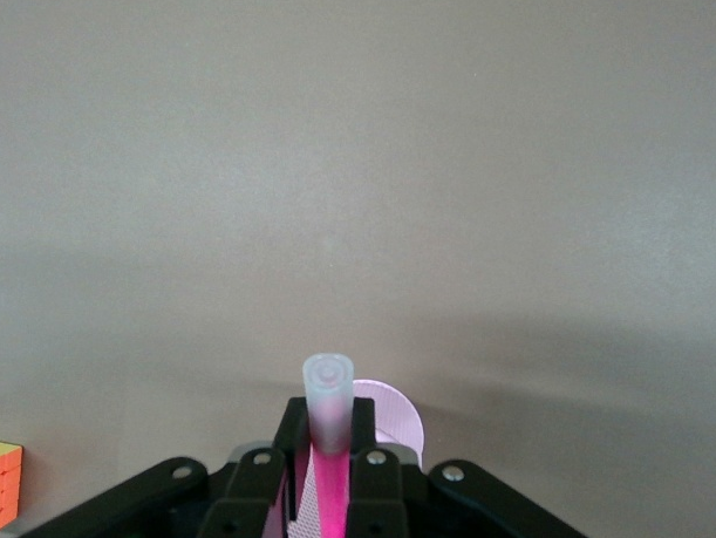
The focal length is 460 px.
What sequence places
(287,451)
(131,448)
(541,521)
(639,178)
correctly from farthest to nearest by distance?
(131,448) > (639,178) > (287,451) > (541,521)

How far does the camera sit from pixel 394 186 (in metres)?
0.317

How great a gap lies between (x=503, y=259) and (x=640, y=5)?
0.609ft

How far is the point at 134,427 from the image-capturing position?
0.347 m

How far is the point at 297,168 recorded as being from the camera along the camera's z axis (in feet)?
1.071

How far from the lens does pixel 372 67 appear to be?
1.043ft

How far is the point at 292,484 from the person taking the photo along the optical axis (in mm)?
127

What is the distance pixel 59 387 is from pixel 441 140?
1.142ft

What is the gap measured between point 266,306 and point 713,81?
1.085ft

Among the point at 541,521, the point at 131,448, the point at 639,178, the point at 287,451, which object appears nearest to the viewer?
the point at 541,521

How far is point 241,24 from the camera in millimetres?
330

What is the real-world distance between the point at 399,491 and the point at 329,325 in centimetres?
22.3

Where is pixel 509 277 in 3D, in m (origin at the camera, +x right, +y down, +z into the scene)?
(0.103, 0.006, 0.308)

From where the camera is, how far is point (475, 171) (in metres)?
0.310

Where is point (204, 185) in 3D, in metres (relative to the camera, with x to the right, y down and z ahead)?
(-0.114, -0.062, 0.336)

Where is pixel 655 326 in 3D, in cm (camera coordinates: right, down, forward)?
(19.6, 3.8, 29.6)

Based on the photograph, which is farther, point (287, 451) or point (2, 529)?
point (2, 529)

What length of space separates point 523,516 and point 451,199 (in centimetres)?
24.1

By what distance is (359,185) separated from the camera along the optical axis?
0.321 meters

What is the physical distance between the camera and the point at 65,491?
1.169 feet

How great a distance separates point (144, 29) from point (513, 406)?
1.259 ft

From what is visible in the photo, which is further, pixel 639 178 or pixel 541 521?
pixel 639 178

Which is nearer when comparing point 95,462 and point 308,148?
point 308,148
